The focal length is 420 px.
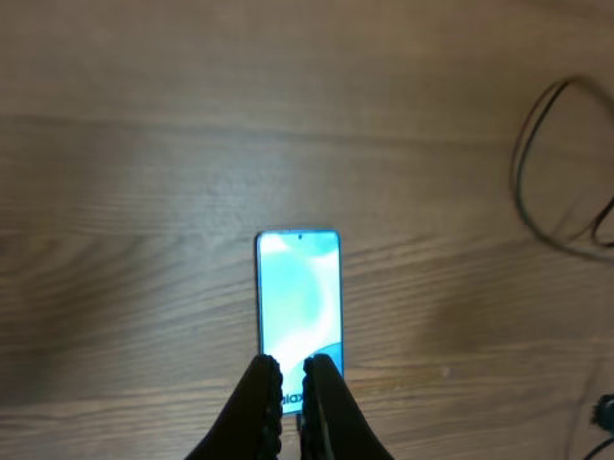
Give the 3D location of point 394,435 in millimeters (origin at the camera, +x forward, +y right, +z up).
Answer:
(406, 84, -199)

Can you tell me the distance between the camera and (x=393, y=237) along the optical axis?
402 millimetres

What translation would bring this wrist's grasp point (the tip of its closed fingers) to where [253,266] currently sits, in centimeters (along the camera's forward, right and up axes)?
(25.6, -3.9, 0.3)

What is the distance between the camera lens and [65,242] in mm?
298

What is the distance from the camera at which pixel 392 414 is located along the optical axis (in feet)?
1.326

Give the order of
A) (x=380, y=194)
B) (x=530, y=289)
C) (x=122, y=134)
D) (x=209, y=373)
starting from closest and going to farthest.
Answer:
1. (x=122, y=134)
2. (x=209, y=373)
3. (x=380, y=194)
4. (x=530, y=289)

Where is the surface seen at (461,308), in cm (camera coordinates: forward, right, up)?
(43.2, 15.7, -8.0)

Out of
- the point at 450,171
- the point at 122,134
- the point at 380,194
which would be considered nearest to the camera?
the point at 122,134

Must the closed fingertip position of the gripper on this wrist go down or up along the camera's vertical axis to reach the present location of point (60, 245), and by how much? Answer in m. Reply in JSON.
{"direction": "up", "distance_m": 0.022}

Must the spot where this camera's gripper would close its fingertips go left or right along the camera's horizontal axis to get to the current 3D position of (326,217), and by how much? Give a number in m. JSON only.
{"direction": "right", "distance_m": 0.024}

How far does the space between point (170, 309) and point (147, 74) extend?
18.7 centimetres

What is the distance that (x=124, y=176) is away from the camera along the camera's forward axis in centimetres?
31.3

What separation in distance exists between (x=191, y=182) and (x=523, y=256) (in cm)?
36.1

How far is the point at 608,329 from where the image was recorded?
20.28 inches

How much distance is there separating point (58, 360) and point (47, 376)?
0.013 metres

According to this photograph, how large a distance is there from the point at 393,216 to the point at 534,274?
0.191 m

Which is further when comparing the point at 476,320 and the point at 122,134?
the point at 476,320

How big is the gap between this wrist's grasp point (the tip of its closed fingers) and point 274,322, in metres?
0.261

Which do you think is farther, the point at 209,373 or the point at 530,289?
the point at 530,289

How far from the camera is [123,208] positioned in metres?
0.312

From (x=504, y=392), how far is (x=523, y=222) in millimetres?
185

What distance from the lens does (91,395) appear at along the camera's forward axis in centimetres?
30.5

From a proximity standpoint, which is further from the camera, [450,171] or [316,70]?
[450,171]

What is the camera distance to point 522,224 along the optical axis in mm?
462

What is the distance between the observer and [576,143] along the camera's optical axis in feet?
1.613

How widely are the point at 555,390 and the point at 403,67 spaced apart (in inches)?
15.66

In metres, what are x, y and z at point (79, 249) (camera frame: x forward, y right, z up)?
(0.301, -0.170, -0.015)
